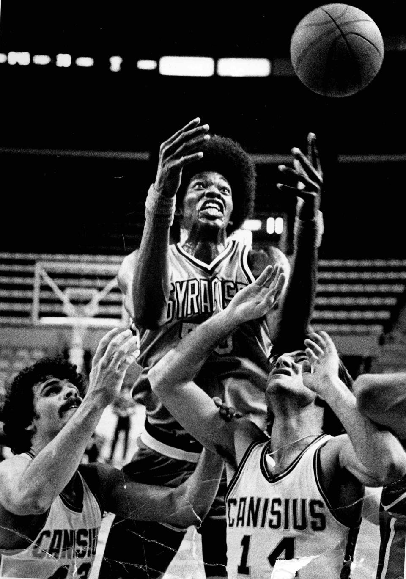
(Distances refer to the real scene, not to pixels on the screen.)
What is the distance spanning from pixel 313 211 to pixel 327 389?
2.51 ft

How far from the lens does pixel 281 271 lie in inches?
134

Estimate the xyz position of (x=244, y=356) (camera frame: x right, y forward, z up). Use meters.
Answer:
(0.18, 3.40, -0.29)

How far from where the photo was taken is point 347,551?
10.3 feet

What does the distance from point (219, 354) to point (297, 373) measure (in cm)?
35

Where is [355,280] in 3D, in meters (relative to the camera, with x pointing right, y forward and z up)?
(0.68, 3.50, 0.04)

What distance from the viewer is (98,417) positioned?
3.37 metres

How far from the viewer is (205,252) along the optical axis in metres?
3.52

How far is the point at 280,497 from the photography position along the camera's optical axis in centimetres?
316

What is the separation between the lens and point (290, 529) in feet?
10.3

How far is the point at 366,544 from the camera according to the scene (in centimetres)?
323

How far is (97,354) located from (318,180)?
1.23m

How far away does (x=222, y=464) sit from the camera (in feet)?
10.8

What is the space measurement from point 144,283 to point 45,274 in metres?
0.56

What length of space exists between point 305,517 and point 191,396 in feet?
2.17

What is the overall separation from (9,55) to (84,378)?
1.62m

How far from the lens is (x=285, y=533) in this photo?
10.3 ft

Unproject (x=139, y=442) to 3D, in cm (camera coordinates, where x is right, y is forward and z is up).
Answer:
(-27, 342, -66)
